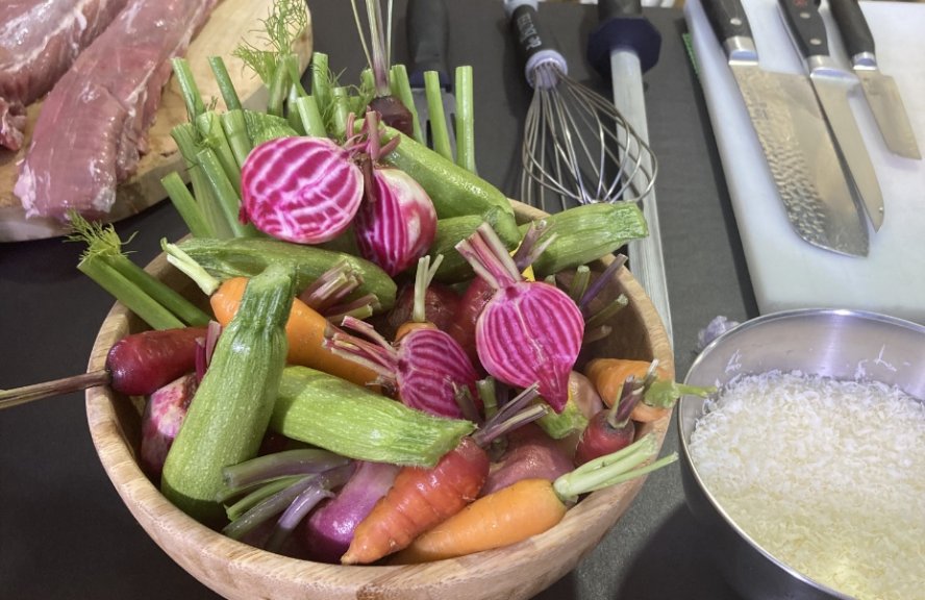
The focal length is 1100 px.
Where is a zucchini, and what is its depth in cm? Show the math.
Pixel: (231, 398)
Edge pixels: (185, 510), (283, 265)
Apparent size = sqrt((283 - 185)^2 + (510 - 265)^2) = 264 px
Physical size: about 13.6 cm
Distance from the camera = focal length * physical size / apparent size = 1100 * 13.6 / 264 = 56.7 cm
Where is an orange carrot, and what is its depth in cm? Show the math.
Pixel: (528, 505)
Edge pixels: (395, 561), (676, 455)
Apparent size = sqrt((676 - 395)^2 + (561 - 455)^2) = 300 px
Physical size: about 15.4 cm
Distance from the camera = focal length * physical size / apparent size = 1100 * 15.4 / 300 = 56.5 cm
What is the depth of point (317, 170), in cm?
62.3
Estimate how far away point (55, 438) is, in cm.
81.3
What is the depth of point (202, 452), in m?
0.56
